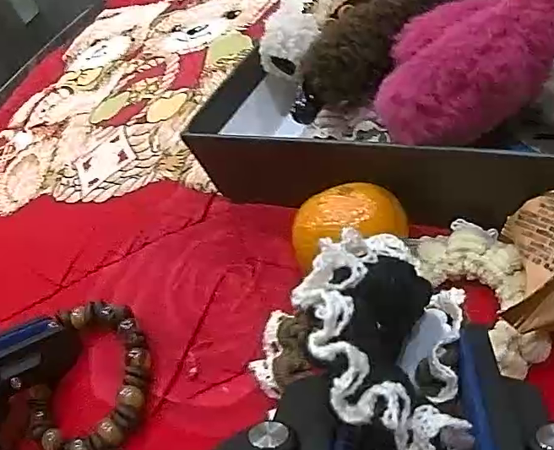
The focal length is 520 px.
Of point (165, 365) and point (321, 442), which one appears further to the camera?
point (165, 365)

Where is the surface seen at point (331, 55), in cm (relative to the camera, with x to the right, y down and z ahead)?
(1.9, -6.5, 19.2)

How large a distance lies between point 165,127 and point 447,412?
0.26 meters

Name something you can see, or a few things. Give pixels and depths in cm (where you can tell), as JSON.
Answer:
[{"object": "tangerine", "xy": [349, 219]}, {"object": "dark tray", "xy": [420, 172], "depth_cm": 16.2}]

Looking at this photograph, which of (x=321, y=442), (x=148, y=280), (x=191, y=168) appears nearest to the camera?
(x=321, y=442)

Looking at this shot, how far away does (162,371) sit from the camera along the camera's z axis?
19.0cm

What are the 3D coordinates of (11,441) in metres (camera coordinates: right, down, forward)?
(-0.124, 0.094, 0.196)

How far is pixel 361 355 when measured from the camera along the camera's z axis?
9.3 centimetres

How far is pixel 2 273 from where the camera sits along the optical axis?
0.941 feet

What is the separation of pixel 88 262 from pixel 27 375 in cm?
7.9

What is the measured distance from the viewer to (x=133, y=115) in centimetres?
34.0

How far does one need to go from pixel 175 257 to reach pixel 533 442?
182 mm

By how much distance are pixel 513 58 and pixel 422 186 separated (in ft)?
0.17

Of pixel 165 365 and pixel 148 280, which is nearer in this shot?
pixel 165 365

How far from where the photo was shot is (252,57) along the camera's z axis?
24.8 centimetres

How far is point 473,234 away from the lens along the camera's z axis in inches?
6.19

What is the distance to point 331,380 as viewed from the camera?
0.10 meters

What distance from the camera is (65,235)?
28.0cm
